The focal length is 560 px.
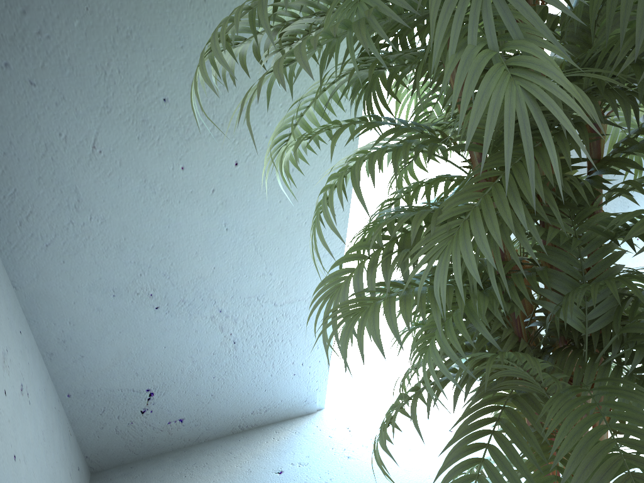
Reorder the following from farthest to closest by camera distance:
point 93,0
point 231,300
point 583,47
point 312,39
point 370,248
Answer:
point 231,300, point 93,0, point 583,47, point 370,248, point 312,39

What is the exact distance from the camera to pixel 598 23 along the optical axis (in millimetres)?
768

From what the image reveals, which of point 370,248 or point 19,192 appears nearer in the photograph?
point 370,248

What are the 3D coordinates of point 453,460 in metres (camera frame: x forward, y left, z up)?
(0.85, -0.20, -0.34)

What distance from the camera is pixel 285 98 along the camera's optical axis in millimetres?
1626

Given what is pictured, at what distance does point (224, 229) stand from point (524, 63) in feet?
4.68

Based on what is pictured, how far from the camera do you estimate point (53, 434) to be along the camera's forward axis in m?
1.91

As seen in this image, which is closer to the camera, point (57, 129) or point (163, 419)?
point (57, 129)

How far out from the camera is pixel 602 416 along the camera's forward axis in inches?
26.8

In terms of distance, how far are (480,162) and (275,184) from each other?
3.25ft

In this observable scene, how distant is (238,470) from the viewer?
2335 mm

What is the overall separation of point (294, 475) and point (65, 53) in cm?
172

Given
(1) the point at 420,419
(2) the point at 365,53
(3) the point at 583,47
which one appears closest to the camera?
(3) the point at 583,47

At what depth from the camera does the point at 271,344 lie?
235 cm

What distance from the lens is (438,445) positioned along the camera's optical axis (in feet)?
7.53

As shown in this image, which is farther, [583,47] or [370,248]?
[583,47]

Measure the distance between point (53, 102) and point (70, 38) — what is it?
18 cm

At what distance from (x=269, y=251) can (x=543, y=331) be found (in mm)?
1596

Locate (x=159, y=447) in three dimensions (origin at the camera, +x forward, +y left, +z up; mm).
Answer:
(2555, 745, -944)

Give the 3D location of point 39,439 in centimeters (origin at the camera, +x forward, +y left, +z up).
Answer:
(171, 87, -61)

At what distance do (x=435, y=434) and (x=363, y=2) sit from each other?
2.07 metres

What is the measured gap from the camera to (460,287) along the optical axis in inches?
27.1

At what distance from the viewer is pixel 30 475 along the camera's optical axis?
5.06 ft
